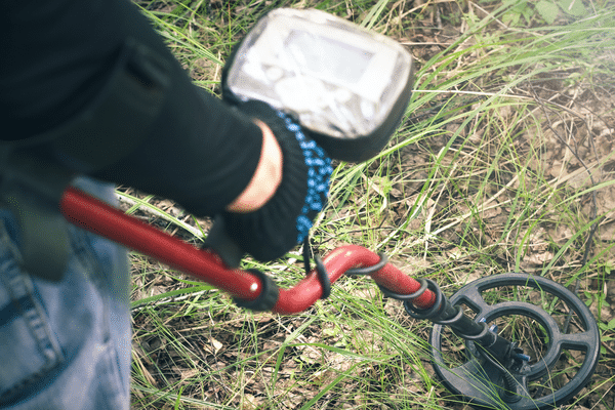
what's the gap in depth from the spot at column 171, row 124 to the red metal detector shaft @ column 217, row 270
[cm] Answer in JSON.
=> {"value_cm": 13.3}
Which is the more faraway one, the spot at column 304, row 79 or the spot at column 169, row 182? Answer in JSON.
=> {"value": "spot at column 304, row 79"}
how far away is the spot at column 58, row 65 from the camera in this shot
[cm] Answer in JSON.
=> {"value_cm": 53.0}
how far the red metal detector shaft @ column 217, row 270 from the spot at column 304, row 79
[cm] Answer in JSON.
=> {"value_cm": 27.3}
How far apart, point to point, are the spot at column 171, row 124 and the spot at column 58, row 65? [cm] Answer in JSON.
=> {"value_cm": 11.4}
